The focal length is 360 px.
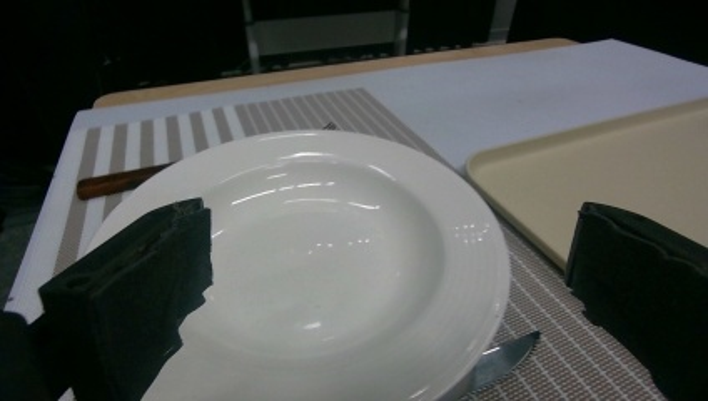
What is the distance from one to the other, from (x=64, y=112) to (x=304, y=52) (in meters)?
1.004

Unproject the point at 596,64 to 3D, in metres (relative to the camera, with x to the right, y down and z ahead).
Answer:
(0.358, -0.198, 0.523)

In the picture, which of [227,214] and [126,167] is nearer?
[227,214]

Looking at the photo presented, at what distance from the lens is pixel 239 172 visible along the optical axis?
24.5cm

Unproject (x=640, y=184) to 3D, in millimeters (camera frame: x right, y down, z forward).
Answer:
(231, -12, 287)

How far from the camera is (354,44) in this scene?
1776 millimetres

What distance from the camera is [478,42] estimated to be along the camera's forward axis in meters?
2.396

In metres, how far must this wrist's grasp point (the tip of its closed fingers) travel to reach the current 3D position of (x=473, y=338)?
0.072

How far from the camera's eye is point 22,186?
115.3 cm

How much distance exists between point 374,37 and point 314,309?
1818 mm

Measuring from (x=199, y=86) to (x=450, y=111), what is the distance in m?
0.324

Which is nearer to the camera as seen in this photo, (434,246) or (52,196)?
(434,246)

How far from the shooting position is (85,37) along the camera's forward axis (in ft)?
3.291

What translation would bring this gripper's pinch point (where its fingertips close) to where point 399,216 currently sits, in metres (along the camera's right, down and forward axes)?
(0.020, 0.004, 0.119)

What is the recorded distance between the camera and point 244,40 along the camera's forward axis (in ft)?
5.238

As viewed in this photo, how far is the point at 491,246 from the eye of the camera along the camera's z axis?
187 mm

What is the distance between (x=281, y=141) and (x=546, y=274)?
0.645 ft

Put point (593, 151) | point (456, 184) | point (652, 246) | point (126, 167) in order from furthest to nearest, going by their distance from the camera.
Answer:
point (593, 151) → point (126, 167) → point (456, 184) → point (652, 246)

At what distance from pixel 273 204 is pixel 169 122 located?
0.597 ft

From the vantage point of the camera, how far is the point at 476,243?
193 mm

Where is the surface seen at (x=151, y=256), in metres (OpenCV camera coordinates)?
(-0.037, 0.010, 0.065)

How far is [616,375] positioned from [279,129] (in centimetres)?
30.4

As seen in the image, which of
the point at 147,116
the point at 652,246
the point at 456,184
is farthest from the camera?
the point at 147,116

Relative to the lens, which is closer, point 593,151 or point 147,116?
point 593,151

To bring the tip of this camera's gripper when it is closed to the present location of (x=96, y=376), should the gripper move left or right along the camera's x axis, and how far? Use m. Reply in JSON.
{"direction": "left", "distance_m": 0.050}

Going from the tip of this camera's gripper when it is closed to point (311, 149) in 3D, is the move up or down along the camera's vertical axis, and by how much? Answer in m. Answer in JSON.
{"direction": "up", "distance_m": 0.043}

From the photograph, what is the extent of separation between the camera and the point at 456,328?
0.506ft
